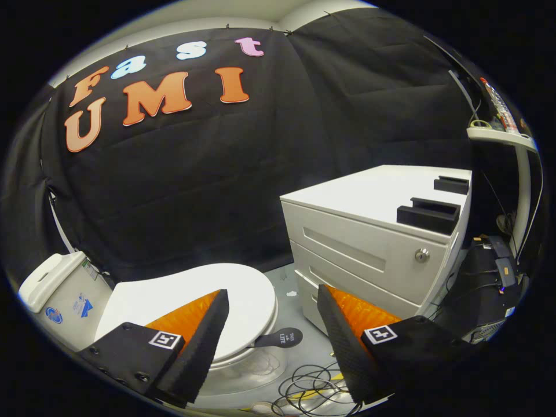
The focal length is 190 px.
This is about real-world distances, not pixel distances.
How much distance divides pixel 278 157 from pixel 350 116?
1.724ft

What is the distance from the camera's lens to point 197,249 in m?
0.998

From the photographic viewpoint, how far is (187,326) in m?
0.084

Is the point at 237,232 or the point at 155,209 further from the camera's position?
the point at 237,232

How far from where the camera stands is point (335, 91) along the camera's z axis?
0.928 metres

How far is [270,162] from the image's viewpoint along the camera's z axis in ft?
3.357

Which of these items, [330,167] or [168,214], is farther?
[330,167]

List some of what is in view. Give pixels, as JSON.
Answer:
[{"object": "closed toilet lid", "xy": [174, 298]}]

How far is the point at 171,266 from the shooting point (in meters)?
0.956

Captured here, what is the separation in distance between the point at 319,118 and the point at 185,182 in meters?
0.910

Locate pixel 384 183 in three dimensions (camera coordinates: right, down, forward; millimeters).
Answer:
(261, -73, 408)

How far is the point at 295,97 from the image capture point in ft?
3.216

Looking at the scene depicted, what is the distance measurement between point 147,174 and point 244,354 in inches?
37.69

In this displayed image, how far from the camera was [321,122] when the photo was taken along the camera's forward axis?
3.530ft

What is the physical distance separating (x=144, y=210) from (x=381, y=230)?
1029 mm

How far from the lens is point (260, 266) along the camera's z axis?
1177 mm

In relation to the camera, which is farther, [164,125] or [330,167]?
[330,167]

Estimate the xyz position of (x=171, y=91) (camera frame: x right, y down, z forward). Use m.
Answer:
(-0.560, -0.733, 0.709)
